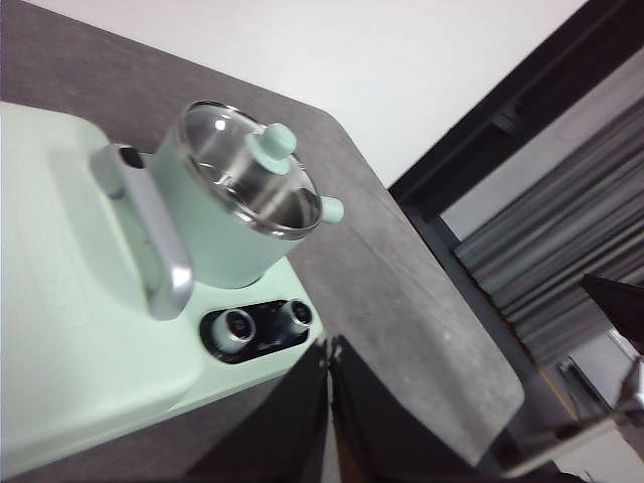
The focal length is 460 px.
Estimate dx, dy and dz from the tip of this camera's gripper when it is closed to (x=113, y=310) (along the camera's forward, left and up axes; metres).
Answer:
(0.176, 0.142, -0.015)

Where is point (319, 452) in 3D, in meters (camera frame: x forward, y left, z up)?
(0.107, 0.002, -0.049)

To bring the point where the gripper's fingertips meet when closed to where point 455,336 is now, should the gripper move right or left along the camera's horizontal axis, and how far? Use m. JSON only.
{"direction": "right", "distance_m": 0.228}

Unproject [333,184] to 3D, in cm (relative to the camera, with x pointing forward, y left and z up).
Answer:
(88.6, -0.7, 11.1)

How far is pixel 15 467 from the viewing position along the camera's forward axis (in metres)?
0.245

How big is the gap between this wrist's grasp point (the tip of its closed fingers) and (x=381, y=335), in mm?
561

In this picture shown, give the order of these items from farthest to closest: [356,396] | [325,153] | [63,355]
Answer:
[325,153], [63,355], [356,396]

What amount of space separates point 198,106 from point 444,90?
104.1 cm

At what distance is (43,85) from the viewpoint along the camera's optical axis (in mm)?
513

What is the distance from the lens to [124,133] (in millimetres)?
556

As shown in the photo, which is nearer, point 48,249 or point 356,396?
point 356,396

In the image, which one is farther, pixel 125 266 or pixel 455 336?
pixel 455 336

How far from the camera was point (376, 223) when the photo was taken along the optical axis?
2.985 feet

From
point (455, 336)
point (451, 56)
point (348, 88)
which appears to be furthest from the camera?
point (451, 56)

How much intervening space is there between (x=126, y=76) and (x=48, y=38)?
3.84 inches

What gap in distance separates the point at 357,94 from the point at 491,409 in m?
0.755

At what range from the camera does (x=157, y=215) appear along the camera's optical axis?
32.4cm

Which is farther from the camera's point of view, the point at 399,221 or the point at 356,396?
the point at 399,221

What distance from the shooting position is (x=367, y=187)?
3.273ft

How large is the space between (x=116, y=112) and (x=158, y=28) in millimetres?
225

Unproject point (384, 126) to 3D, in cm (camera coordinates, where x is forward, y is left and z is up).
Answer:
(129.0, -15.6, 32.7)

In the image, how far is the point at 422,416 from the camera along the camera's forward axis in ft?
2.009

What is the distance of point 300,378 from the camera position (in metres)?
0.096

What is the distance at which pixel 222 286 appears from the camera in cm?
42.3

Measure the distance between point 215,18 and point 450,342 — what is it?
2.221ft

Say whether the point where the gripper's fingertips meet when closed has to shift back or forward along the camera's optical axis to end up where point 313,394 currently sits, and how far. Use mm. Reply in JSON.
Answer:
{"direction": "back", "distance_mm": 33}

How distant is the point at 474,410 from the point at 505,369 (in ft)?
0.713
